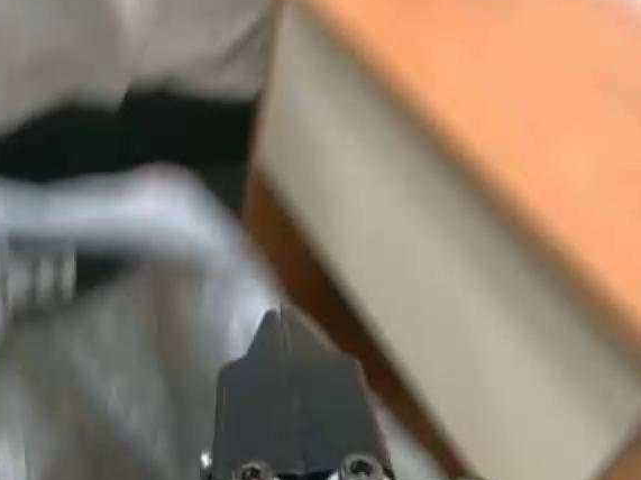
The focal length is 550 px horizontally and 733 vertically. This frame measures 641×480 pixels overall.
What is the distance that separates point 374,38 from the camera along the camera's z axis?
39.5cm

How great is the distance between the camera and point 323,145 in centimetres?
46.8

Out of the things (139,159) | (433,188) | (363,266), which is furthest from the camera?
(139,159)

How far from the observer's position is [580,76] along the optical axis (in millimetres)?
427

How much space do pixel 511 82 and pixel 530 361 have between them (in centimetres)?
14.4

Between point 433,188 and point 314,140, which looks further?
point 314,140

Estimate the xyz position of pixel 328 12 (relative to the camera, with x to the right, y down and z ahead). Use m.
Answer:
(0.004, -0.125, 0.416)

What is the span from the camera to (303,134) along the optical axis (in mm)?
487

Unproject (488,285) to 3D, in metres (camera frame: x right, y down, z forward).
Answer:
(0.104, 0.022, 0.361)

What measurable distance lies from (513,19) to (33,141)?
408 millimetres

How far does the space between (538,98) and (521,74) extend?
0.023 meters

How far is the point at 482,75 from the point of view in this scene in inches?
15.56

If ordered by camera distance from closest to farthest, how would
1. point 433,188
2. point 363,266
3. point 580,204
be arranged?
1. point 580,204
2. point 433,188
3. point 363,266

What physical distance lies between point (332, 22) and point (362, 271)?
0.483 feet

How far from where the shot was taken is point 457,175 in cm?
35.8

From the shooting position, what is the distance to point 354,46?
402mm

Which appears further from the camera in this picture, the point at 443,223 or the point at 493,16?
the point at 493,16

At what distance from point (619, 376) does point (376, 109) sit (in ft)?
0.656

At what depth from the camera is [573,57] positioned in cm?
44.3

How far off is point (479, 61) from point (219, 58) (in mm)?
261

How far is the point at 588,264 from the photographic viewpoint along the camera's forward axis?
0.294 m

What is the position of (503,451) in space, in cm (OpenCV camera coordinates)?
(12.1, 10.7, 37.8)

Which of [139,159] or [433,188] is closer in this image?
[433,188]
